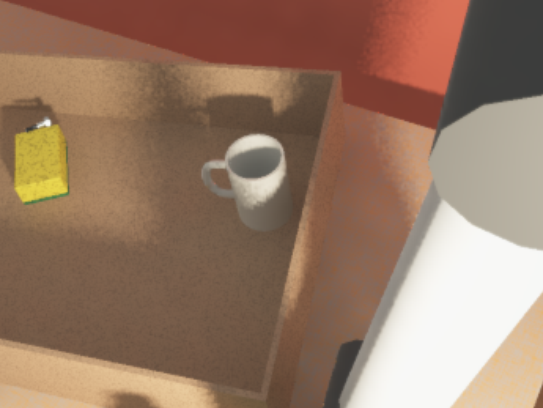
Tell me by how much the spot at pixel (315, 57) is farther from the camera than the mug at pixel (257, 196). Give it in millimeters. Digits only.
274
How far does the spot at pixel (274, 115) lie from the point of view of this shot (millimeters)? Digits only.
1021
How much distance separates the camera from the spot at pixel (137, 44) (millimeters)? Digits only.
1184
Is the spot at pixel (85, 267) in excess of 500 mm from the lens? (yes/no)
yes
Estimate the distance between the camera and the spot at pixel (167, 66). Give it in millimeters. Digits only.
985
Estimate the distance between the camera and the spot at pixel (288, 115). Give it in millimeters. Digits only.
1015
